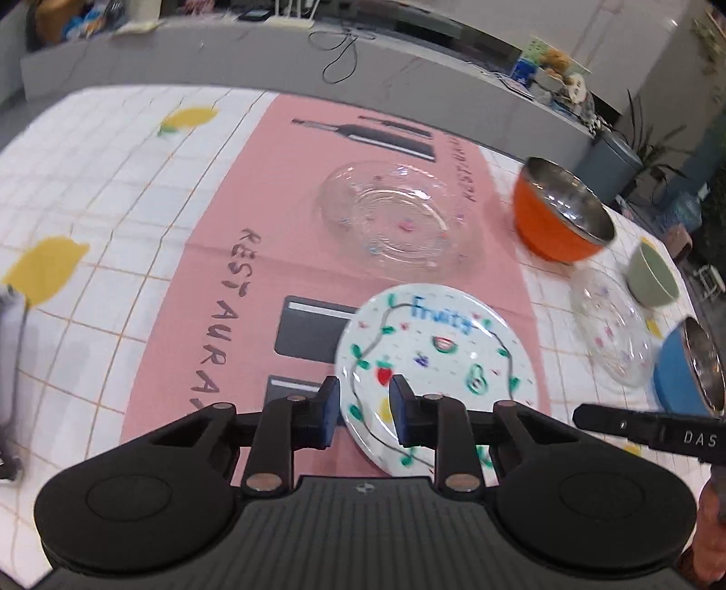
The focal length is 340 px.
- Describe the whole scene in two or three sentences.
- A black gripper reaches over a table covered with a white grid-patterned cloth and a pink strip printed with cutlery and lettering. A decorated plate sits in front of the gripper, with clear dishes and colourful bowls or cups around it. Blurry household items and a plant can be seen in the background.
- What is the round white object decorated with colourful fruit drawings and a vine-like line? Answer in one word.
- Plate
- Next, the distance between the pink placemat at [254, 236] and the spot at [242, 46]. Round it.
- 1.33 m
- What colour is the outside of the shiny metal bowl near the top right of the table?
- The outside of that bowl is orange.
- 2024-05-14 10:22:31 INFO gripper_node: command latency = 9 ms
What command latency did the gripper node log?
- The logged command latency was 9 ms.
